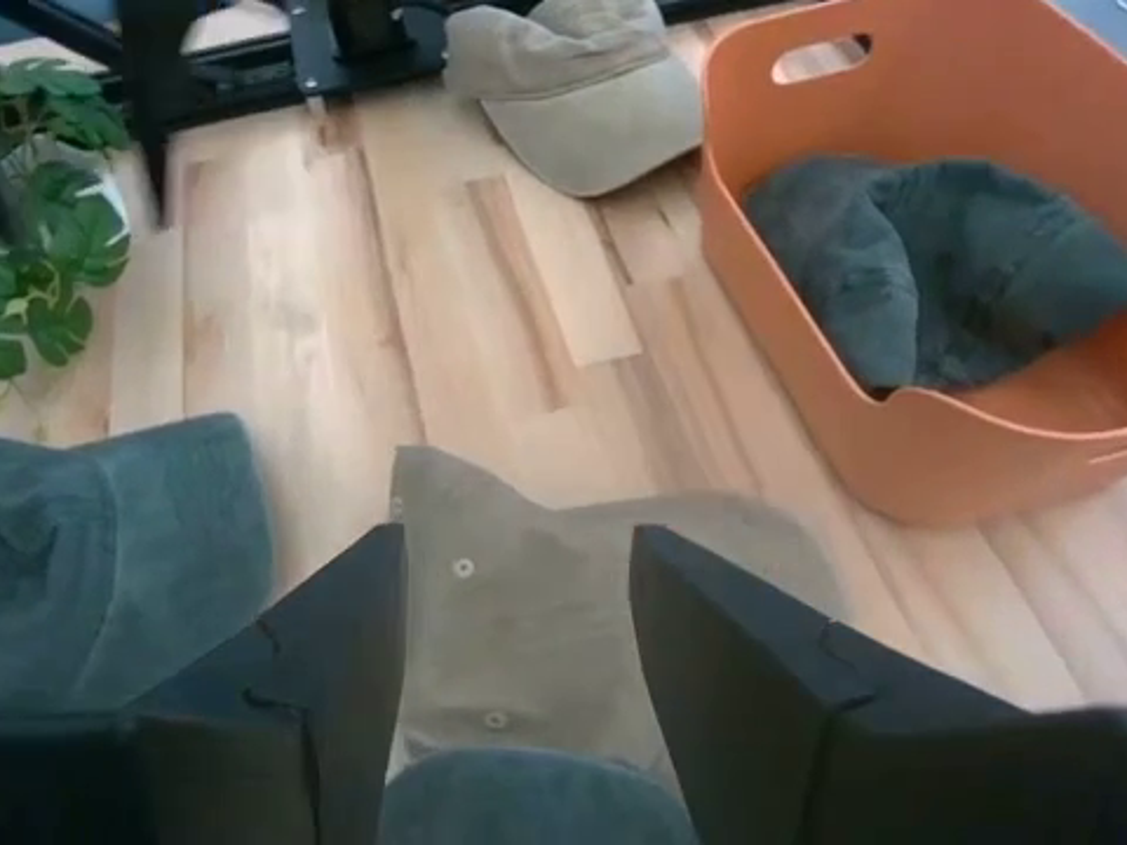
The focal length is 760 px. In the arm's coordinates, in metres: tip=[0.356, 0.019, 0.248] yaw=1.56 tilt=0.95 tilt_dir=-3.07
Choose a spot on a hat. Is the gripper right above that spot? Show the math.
Hat: pixel (81, 555)
Spot straight below the gripper: (548, 788)
Offset right in the picture ≈ -0.208 m
Offset up in the picture ≈ 0.100 m
Picture right, in the arm's axes = (cos(yaw), sin(yaw)) = (cos(1.56), sin(1.56)) = (0.011, 1.000)
Picture up, in the arm's axes = (-sin(yaw), cos(yaw)) = (-1.000, 0.011)
Move = offset right * picture right + offset up * picture up = -0.208 * (0.011, 1.000) + 0.100 * (-1.000, 0.011) = (-0.102, -0.207) m
Target = tip + move = (0.356, 0.019) + (-0.102, -0.207) = (0.254, -0.188) m
Distance to move = sqrt((-0.102)^2 + (-0.207)^2) = 0.231 m
Lined up (within 0.02 m)? 0.231 >= 0.02, so no
